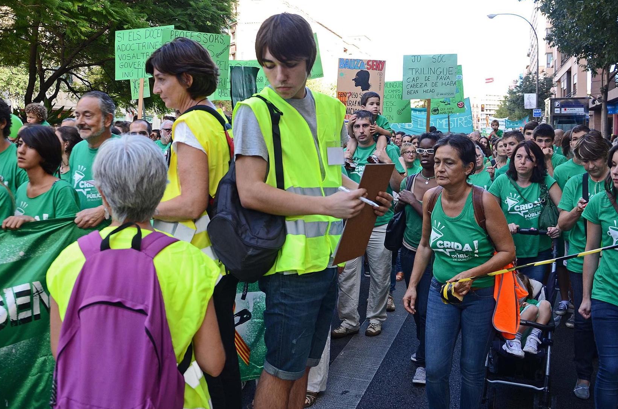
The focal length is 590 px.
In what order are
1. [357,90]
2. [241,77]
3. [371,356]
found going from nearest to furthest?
[371,356], [241,77], [357,90]

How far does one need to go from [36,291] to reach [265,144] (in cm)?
166

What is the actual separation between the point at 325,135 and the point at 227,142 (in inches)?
18.4

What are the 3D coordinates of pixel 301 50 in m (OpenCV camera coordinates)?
(-0.03, -0.63, 2.36)

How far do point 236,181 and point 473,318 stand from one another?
6.10 ft

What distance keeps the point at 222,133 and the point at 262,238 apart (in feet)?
2.18

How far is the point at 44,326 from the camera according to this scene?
3176 mm

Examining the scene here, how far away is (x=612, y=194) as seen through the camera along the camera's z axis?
3.69 metres

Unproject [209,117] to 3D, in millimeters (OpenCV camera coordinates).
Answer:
(-458, -399, 2690)

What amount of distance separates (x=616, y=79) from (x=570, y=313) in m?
35.5

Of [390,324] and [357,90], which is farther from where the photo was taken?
[357,90]

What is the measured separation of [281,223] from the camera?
7.72 ft

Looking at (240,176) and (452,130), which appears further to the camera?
(452,130)

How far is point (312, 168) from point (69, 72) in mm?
23248

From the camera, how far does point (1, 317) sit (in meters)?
2.99

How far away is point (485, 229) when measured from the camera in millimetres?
3505

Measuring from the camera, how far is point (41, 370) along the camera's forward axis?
10.5 ft

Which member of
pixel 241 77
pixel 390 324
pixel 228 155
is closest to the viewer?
pixel 228 155

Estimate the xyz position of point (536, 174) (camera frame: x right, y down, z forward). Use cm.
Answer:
(210, -28, 544)

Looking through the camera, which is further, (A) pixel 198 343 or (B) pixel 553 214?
(B) pixel 553 214

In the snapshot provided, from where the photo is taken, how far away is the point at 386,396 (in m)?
4.46

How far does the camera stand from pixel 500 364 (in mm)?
4333

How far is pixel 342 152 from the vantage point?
2.66 meters
